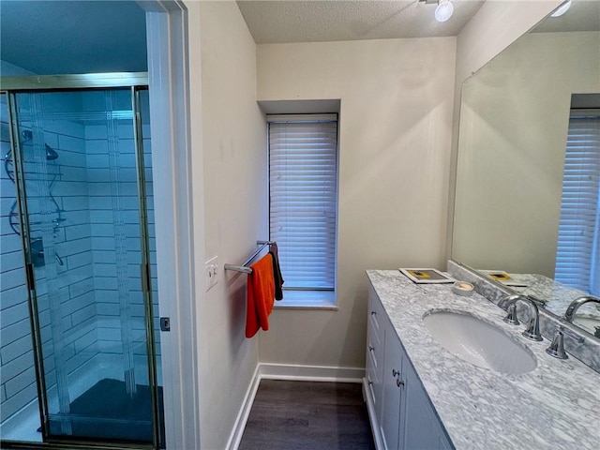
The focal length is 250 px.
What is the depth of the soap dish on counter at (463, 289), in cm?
132.7
